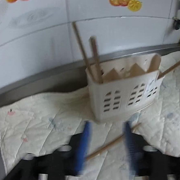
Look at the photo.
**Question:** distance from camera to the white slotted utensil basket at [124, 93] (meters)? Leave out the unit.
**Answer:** 0.256

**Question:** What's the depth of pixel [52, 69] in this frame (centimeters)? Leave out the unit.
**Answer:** 31.6

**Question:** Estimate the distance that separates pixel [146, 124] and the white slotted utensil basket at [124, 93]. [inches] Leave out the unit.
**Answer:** 4.9

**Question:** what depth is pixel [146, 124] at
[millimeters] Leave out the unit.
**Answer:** 303

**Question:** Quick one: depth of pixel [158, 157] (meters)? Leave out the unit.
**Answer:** 0.059

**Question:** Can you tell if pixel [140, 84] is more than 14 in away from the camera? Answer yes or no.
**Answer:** no

